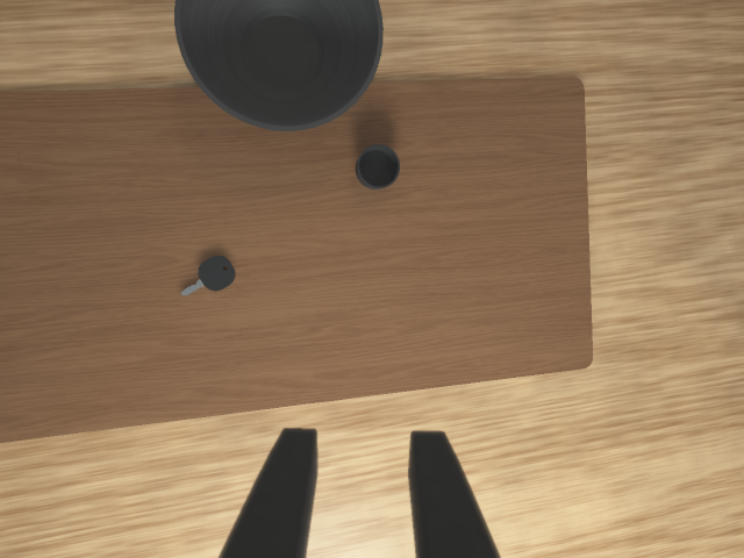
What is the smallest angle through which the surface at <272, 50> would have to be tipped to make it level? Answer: 0°
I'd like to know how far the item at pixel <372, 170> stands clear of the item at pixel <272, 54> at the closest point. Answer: 4 centimetres
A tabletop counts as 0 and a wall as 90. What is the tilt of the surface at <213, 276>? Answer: 0°
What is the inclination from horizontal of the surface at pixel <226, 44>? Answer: 44°
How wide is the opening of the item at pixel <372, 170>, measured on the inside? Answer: 3 centimetres
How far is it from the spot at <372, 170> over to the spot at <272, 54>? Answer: 12 centimetres
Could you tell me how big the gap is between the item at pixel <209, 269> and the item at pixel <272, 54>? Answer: 11 centimetres
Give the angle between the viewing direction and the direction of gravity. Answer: 11°
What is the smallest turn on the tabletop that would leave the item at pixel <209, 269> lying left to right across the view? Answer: 31°
